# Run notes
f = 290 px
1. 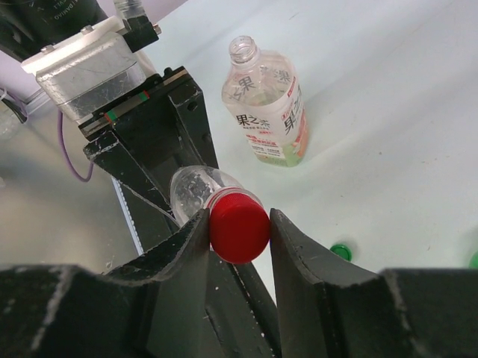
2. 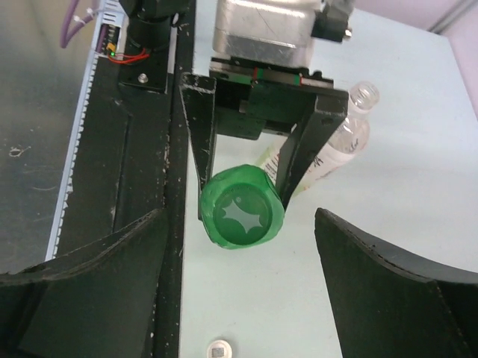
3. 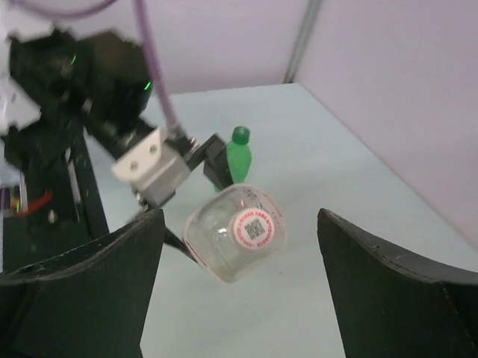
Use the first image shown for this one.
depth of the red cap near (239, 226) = 14 centimeters.
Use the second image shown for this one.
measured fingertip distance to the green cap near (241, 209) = 4 centimeters.
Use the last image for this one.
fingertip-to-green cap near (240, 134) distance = 36 centimeters.
